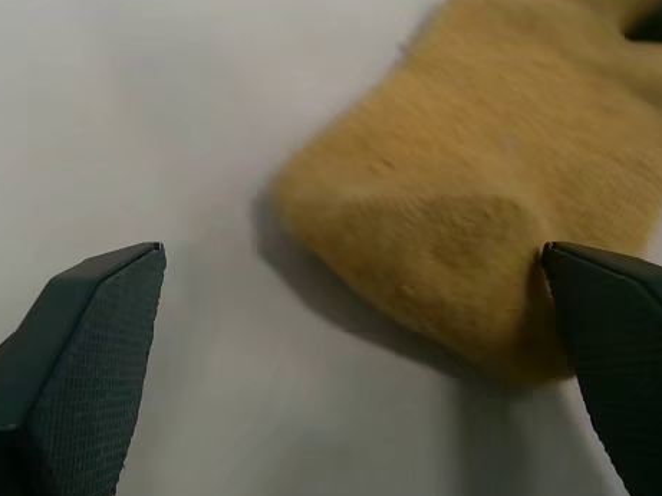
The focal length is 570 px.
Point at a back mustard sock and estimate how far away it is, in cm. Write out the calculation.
Location: (527, 127)
Edge pixels: (403, 63), (650, 227)
Span in pixels = √((650 − 403)² + (227 − 63)²) = 296 px
Actual span ≈ 7.3 cm
Depth = focal length × actual span / span in pixels = 570 × 7.3 / 296 = 14.1 cm
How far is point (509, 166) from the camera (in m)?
0.121
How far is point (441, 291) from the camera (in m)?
0.097
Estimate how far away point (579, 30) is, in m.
0.165
